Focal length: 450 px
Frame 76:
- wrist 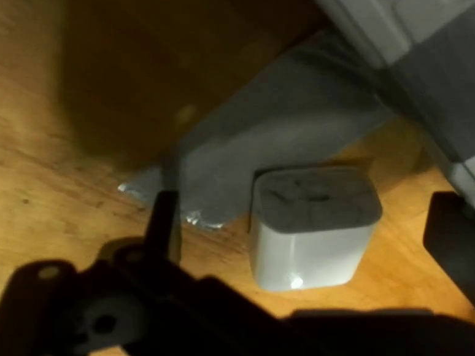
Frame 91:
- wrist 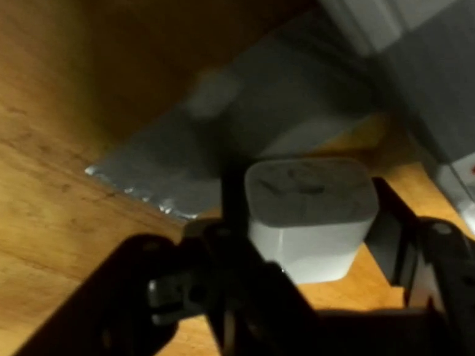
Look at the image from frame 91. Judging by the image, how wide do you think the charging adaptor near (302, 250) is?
Best guess: 41 mm.

